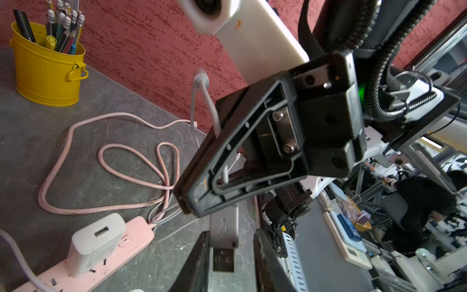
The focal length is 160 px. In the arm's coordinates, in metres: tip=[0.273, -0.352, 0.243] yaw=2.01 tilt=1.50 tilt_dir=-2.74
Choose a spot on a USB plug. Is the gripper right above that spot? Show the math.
USB plug: at (223, 226)
Spot straight below the gripper: (231, 237)
Error right in the picture: about -0.009 m
Error up in the picture: about 0.001 m
Picture right, in the arm's axes = (cos(yaw), sin(yaw)) = (cos(2.01), sin(2.01)) = (-0.425, 0.905)
Picture up, in the arm's axes = (-sin(yaw), cos(yaw)) = (-0.905, -0.425)
Move = error right * picture right + error up * picture up = -0.009 * (-0.425, 0.905) + 0.001 * (-0.905, -0.425) = (0.003, -0.009) m
Goal = tip + move = (0.273, -0.352) + (0.003, -0.009) = (0.276, -0.361) m
Distance to move = sqrt(0.003^2 + (-0.009)^2) = 0.009 m
Lined up (within 0.02 m)? 0.009 < 0.02, so yes
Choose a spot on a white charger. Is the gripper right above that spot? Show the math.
White charger: at (96, 240)
Spot straight below the gripper: (231, 237)
Error right in the picture: about -0.082 m
Error up in the picture: about 0.044 m
Picture right, in the arm's axes = (cos(yaw), sin(yaw)) = (cos(2.01), sin(2.01)) = (-0.425, 0.905)
Picture up, in the arm's axes = (-sin(yaw), cos(yaw)) = (-0.905, -0.425)
Move = error right * picture right + error up * picture up = -0.082 * (-0.425, 0.905) + 0.044 * (-0.905, -0.425) = (-0.005, -0.093) m
Goal = tip + move = (0.273, -0.352) + (-0.005, -0.093) = (0.268, -0.445) m
Distance to move = sqrt((-0.005)^2 + (-0.093)^2) = 0.093 m
Lined up (within 0.02 m)? 0.093 >= 0.02, so no
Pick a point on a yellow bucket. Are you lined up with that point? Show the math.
Yellow bucket: at (48, 73)
Spot straight below the gripper: (231, 237)
Error right in the picture: about -0.317 m
Error up in the picture: about 0.274 m
Picture right, in the arm's axes = (cos(yaw), sin(yaw)) = (cos(2.01), sin(2.01)) = (-0.425, 0.905)
Picture up, in the arm's axes = (-sin(yaw), cos(yaw)) = (-0.905, -0.425)
Move = error right * picture right + error up * picture up = -0.317 * (-0.425, 0.905) + 0.274 * (-0.905, -0.425) = (-0.113, -0.403) m
Goal = tip + move = (0.273, -0.352) + (-0.113, -0.403) = (0.160, -0.755) m
Distance to move = sqrt((-0.113)^2 + (-0.403)^2) = 0.419 m
Lined up (within 0.02 m)? 0.419 >= 0.02, so no
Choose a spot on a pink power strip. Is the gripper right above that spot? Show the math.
Pink power strip: at (137, 229)
Spot straight below the gripper: (231, 237)
Error right in the picture: about -0.049 m
Error up in the picture: about 0.099 m
Picture right, in the arm's axes = (cos(yaw), sin(yaw)) = (cos(2.01), sin(2.01)) = (-0.425, 0.905)
Picture up, in the arm's axes = (-sin(yaw), cos(yaw)) = (-0.905, -0.425)
Move = error right * picture right + error up * picture up = -0.049 * (-0.425, 0.905) + 0.099 * (-0.905, -0.425) = (-0.069, -0.086) m
Goal = tip + move = (0.273, -0.352) + (-0.069, -0.086) = (0.204, -0.438) m
Distance to move = sqrt((-0.069)^2 + (-0.086)^2) = 0.110 m
Lined up (within 0.02 m)? 0.110 >= 0.02, so no
